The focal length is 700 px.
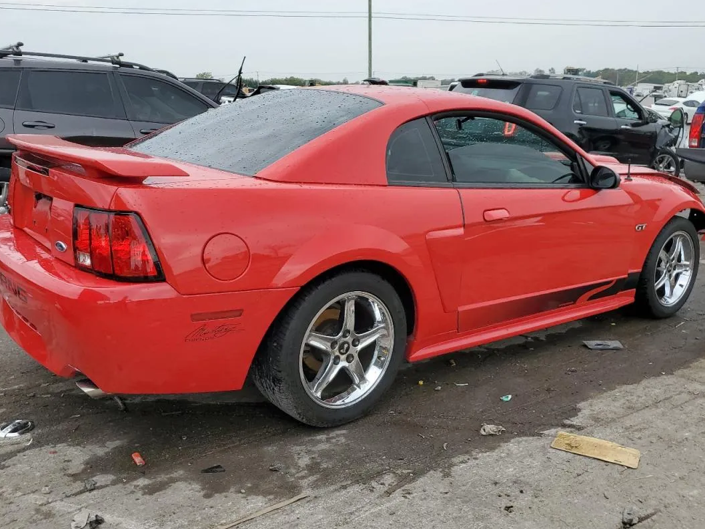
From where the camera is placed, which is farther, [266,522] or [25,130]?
[25,130]

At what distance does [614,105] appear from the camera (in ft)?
36.6

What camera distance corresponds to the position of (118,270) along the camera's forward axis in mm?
2585

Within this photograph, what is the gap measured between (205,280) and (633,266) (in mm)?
3049

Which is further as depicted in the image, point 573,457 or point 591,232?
point 591,232

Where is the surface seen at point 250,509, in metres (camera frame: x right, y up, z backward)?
(-0.38, -0.90, -2.56)

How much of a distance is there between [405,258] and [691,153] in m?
6.58

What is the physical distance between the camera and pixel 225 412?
336 cm

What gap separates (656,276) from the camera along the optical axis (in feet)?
16.0

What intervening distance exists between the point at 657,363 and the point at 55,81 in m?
5.98

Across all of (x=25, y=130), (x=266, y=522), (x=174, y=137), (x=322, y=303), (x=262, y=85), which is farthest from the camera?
(x=25, y=130)

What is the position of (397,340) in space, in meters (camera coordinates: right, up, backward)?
(0.21, -0.36, -3.32)

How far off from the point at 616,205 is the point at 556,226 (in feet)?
2.10

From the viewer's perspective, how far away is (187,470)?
2824 millimetres

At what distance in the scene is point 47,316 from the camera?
106 inches

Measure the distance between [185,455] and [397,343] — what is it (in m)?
1.08

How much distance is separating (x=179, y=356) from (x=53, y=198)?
34.8 inches

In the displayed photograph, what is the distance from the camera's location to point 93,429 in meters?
3.14

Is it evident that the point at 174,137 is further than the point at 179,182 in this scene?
Yes

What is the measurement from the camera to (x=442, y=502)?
8.66 ft

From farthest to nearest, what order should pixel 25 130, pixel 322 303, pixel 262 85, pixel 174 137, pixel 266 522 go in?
pixel 25 130 → pixel 262 85 → pixel 174 137 → pixel 322 303 → pixel 266 522

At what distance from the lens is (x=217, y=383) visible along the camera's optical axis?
283cm

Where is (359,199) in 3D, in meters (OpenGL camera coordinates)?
(0.03, 0.29, -3.08)
